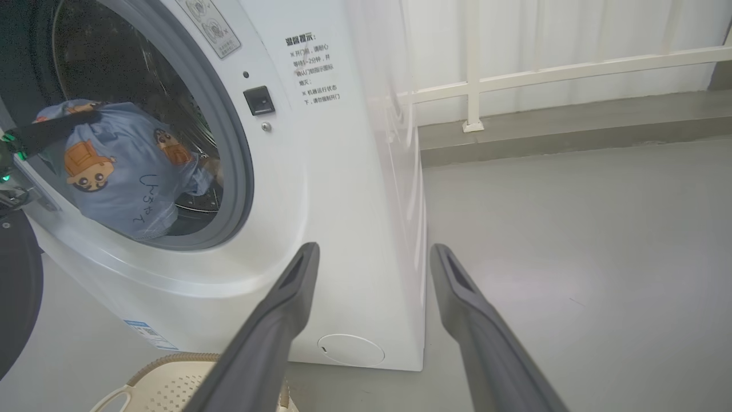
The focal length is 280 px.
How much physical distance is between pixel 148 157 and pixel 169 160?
0.87 inches

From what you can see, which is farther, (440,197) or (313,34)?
(440,197)

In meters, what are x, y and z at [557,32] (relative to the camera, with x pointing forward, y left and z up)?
(0.781, -0.555, 0.503)

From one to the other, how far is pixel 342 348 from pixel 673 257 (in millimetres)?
650

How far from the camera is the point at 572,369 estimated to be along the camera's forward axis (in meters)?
0.412

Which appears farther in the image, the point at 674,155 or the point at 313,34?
the point at 674,155

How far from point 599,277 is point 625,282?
41mm

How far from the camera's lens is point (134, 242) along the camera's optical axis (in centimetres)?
40.1

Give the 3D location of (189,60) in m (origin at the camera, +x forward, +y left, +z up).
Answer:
(0.227, 0.148, 0.121)

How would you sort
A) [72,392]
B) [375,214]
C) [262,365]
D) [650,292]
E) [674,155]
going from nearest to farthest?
[262,365] → [375,214] → [650,292] → [72,392] → [674,155]

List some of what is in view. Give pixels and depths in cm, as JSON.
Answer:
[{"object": "white railing", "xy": [562, 72], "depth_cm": 82.3}]

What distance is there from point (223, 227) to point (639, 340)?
640 millimetres

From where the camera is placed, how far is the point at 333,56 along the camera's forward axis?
19.1 cm

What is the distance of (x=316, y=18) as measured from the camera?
179mm

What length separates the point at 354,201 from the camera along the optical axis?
26.0 centimetres

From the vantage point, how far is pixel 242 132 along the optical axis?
0.862ft

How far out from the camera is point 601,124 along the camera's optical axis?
0.832 meters

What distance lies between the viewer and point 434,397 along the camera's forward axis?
16.64 inches
